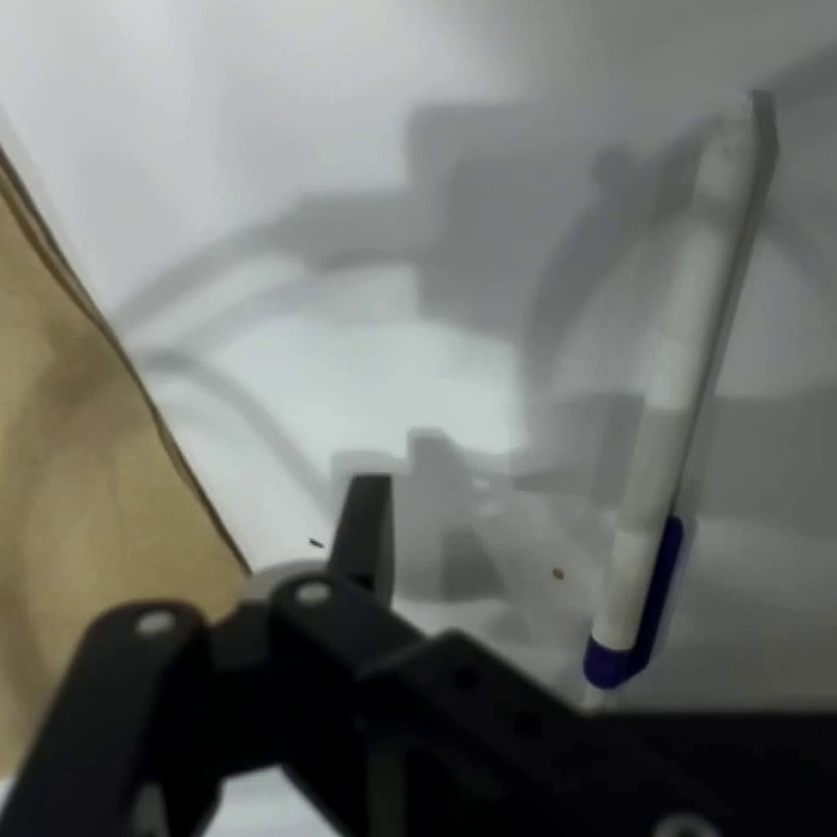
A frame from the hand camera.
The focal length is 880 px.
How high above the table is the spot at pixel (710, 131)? 0.000 m
